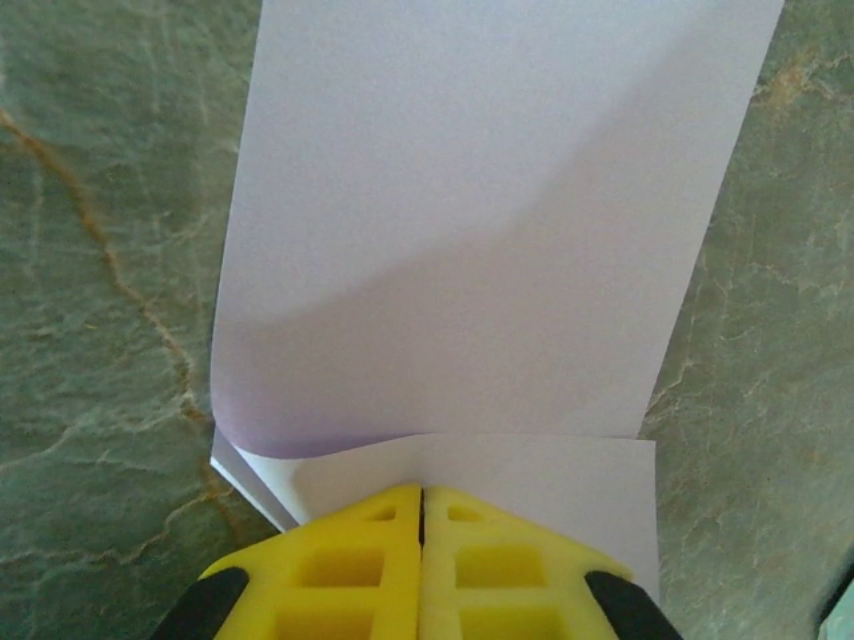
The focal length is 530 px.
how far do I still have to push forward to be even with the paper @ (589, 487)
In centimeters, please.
2.4 centimeters or so.
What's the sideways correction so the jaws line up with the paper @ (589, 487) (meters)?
From here, 0.038 meters to the right.
